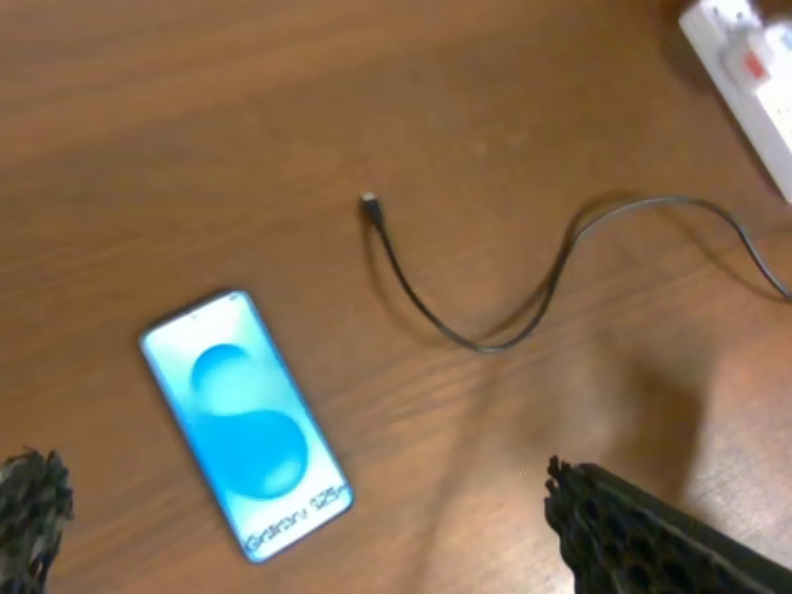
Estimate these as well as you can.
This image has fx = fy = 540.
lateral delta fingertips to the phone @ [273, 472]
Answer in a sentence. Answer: Laterally, the phone @ [273, 472] lies away from the gripper tips by 0.03 metres left.
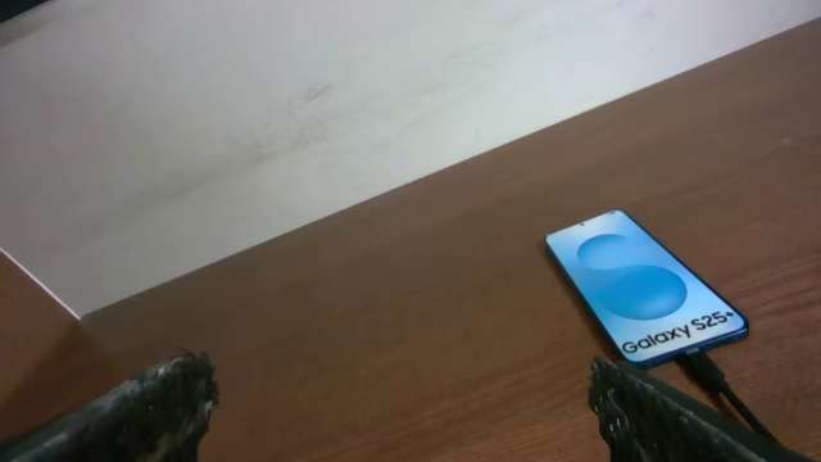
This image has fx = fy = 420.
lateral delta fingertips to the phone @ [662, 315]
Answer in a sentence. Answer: Laterally, the phone @ [662, 315] lies away from the gripper tips by 0.17 metres right.
